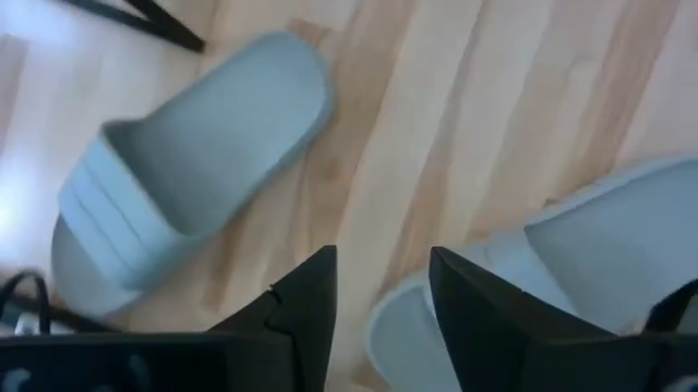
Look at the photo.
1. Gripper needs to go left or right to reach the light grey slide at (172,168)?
Left.
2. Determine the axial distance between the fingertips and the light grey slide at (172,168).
0.144 metres.
